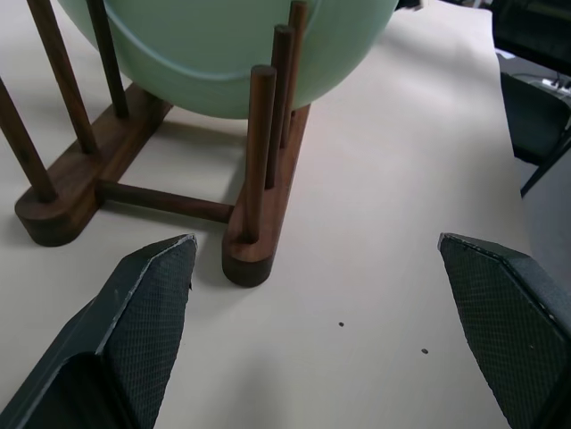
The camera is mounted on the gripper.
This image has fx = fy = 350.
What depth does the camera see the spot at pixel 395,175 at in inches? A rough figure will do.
Looks like 9 inches.
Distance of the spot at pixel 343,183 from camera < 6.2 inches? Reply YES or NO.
NO
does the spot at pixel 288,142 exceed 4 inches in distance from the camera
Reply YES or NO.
YES
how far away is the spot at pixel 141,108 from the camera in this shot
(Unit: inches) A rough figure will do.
Depth: 9 inches.
